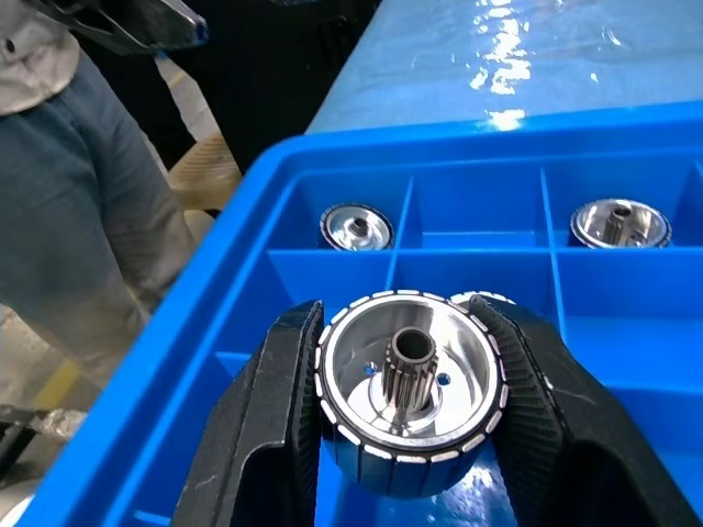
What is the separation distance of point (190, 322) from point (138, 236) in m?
0.73

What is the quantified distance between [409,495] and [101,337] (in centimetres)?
81.2

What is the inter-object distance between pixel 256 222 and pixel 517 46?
312 mm

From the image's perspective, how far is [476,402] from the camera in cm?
7.6

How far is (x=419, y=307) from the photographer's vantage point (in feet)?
0.29

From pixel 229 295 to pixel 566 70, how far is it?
0.30 m

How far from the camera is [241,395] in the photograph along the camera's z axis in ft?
0.22

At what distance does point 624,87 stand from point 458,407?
0.974ft

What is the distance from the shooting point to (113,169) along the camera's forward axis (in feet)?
2.26

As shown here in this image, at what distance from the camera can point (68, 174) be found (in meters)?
0.60

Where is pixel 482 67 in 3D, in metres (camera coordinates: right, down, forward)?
(0.113, -0.162, 0.348)

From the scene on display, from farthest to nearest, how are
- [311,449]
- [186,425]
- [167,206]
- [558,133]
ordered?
[167,206] > [558,133] > [186,425] > [311,449]

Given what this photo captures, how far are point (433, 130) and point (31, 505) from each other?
0.18m

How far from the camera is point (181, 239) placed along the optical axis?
86.5cm

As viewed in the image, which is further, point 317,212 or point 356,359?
point 317,212

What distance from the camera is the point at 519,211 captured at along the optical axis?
0.601ft

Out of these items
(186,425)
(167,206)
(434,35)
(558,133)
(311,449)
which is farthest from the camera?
(167,206)

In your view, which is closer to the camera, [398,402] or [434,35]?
[398,402]

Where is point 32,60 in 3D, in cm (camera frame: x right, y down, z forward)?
(-39.1, -25.9, 53.7)

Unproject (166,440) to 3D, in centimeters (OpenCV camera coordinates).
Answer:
(-5.0, 4.9, 12.2)

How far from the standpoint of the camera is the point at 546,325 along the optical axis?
0.08 meters

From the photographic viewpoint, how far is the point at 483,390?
0.08 m

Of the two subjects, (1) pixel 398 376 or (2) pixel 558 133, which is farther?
(2) pixel 558 133
